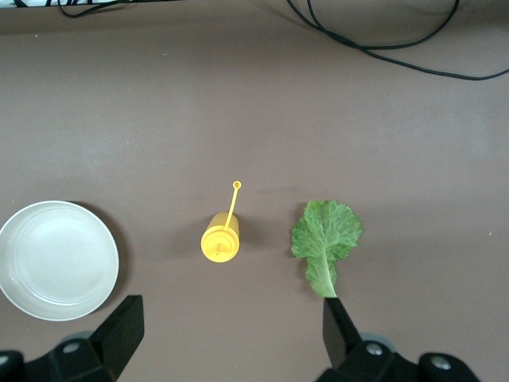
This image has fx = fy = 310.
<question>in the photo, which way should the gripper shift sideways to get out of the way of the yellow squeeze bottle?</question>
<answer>right</answer>
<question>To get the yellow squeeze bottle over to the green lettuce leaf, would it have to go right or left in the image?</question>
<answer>right</answer>
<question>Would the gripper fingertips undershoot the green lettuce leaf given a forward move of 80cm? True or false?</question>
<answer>false</answer>
